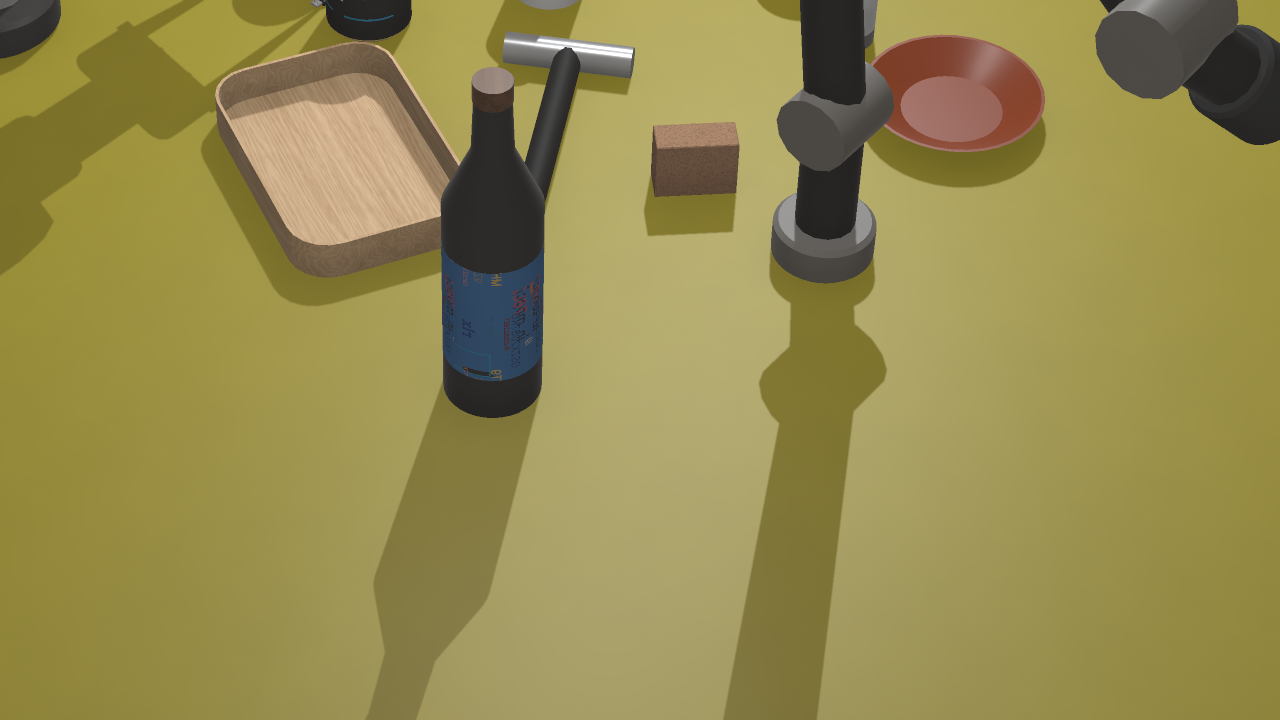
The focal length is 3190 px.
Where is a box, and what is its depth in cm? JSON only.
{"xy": [694, 159], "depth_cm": 258.8}
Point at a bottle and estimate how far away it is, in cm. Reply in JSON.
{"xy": [492, 264], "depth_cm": 231.4}
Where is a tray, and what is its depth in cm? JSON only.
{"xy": [338, 156], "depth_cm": 263.1}
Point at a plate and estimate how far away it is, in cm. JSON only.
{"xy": [959, 93], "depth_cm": 271.4}
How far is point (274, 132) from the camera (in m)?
2.650
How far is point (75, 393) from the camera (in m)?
2.430
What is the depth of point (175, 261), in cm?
253.9
